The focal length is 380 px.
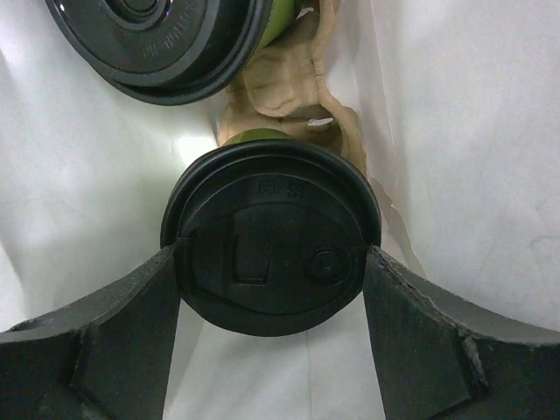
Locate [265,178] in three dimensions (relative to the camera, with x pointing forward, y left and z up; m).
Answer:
(0.134, 0.005, 0.011)

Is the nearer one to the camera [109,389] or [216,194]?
[109,389]

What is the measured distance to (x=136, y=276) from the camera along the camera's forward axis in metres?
0.108

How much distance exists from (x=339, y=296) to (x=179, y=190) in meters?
0.073

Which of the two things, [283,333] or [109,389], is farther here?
[283,333]

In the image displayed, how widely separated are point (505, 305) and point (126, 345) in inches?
7.86

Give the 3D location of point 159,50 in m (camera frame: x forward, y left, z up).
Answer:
(0.132, 0.042, 0.056)

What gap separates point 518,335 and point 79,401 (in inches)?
3.07

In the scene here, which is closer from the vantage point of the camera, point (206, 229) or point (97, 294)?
point (97, 294)

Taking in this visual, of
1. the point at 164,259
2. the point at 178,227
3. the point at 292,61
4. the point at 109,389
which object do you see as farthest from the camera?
the point at 292,61

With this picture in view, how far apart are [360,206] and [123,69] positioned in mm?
103

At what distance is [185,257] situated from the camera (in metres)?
0.140

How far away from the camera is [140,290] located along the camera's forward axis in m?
0.098

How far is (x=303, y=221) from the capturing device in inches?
5.43

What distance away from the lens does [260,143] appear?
0.137 m

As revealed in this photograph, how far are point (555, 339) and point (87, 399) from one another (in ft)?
0.273

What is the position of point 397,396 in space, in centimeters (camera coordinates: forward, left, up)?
(10.4, -3.3, -5.2)

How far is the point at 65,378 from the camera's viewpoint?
0.063 metres

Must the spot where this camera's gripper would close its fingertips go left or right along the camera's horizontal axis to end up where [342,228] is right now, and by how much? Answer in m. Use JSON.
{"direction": "right", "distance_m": 0.026}

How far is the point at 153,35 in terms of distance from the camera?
130 mm

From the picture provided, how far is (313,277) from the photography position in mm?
145

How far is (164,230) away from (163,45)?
0.067 metres

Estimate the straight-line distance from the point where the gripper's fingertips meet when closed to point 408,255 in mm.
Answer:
107

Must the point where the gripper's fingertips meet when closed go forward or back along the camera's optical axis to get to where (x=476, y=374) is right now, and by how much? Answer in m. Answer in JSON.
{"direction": "back", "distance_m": 0.086}

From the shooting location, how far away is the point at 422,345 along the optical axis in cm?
8.7

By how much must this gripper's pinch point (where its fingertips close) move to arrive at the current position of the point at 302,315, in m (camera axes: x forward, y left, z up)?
(0.000, -0.011, -0.024)

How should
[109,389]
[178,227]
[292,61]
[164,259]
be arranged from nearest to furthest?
[109,389] → [164,259] → [178,227] → [292,61]
